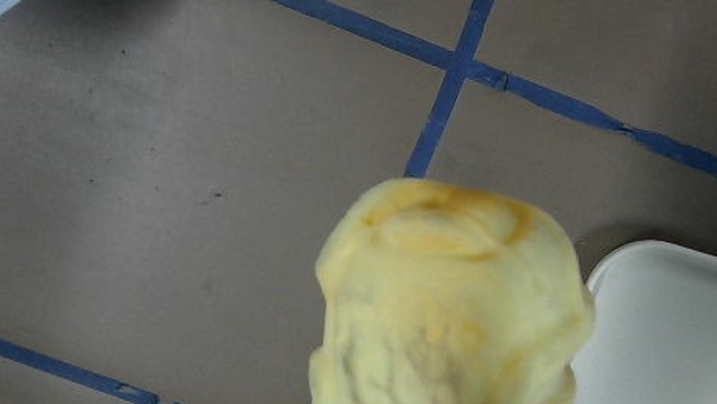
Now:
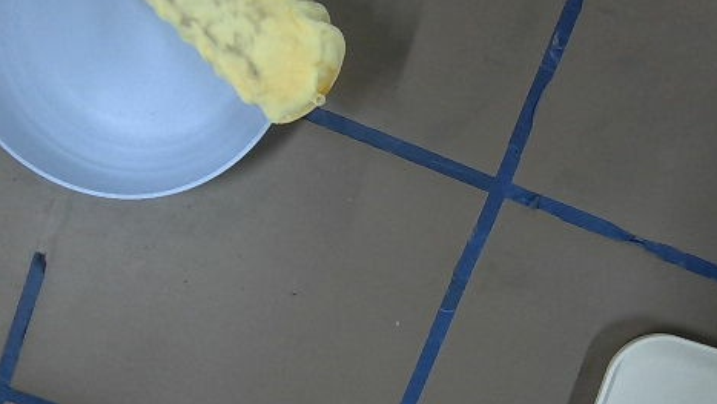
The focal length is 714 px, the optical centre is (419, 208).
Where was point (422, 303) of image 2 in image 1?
hidden
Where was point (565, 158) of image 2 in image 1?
[540, 28]
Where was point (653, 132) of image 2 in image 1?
out of view
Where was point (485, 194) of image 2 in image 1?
[442, 72]
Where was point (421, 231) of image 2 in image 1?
[366, 119]
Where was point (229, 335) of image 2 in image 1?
[144, 244]
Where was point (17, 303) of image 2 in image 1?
out of view
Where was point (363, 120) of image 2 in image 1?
out of view
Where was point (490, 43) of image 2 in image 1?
out of view
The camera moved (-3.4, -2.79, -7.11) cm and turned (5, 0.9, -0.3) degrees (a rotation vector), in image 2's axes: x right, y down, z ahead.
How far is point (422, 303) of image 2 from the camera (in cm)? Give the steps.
Same point in image 1: hidden, so can't triangulate
Depth by eye ≈ 44.5 cm
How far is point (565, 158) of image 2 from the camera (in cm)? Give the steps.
Same point in image 1: (540, 28)
Lens distortion: small
With the camera's turn undone = (540, 28) rotated by (-5, -0.9, 0.3) degrees = (527, 94)
Disparity in y = 94 − 158 = -64 px
Pixels from centre = 94 − 208 = -114 px
Depth = (focal length × move down − pixels from centre × move ahead) ÷ disparity = (714 × (-2.79) − (-114) × (-7.11)) ÷ (-64) = (-1992.06 − 810.54) ÷ (-64) = -2802.6 ÷ (-64) = 43.8 cm
